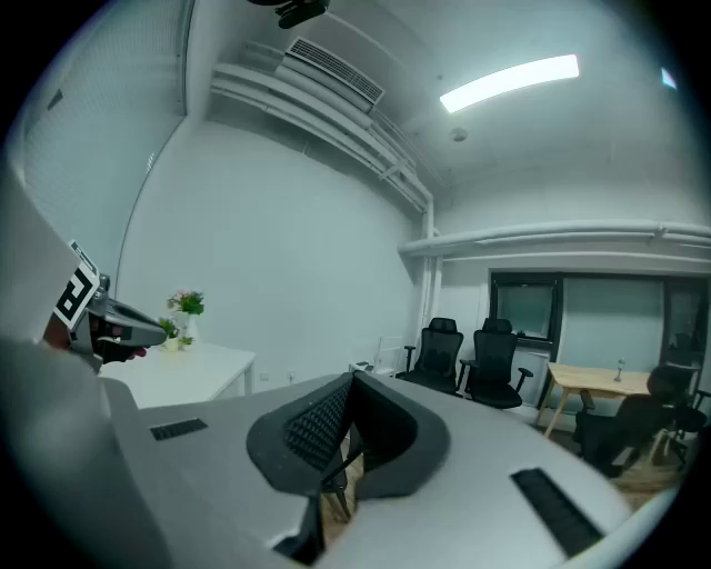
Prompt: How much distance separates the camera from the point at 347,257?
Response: approximately 192.8 cm

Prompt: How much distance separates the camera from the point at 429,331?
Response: approximately 212.9 cm

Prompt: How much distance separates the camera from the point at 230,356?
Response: approximately 80.5 cm

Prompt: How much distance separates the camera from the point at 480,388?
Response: approximately 136.3 cm

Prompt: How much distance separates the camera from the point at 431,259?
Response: approximately 245.9 cm

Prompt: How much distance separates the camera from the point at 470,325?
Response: approximately 202.9 cm

